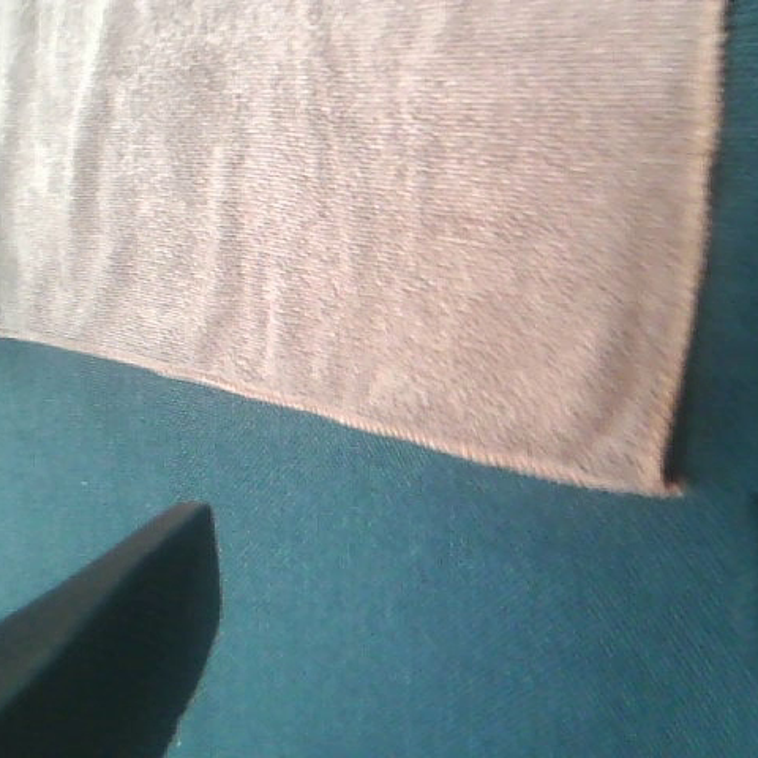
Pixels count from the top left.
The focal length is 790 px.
How big is the sideways gap from the hand to the towel at pixel column 362, row 206, and which way in cm?
2.7 to the left
Along the approach vector, what's the offset from the TCP to the towel at pixel column 362, row 206 in cm? Just the number.
11.0
How far vertically does the towel at pixel column 362, row 206 sit from the gripper's forward line, in the gripper's own frame in cm?
3.3 up
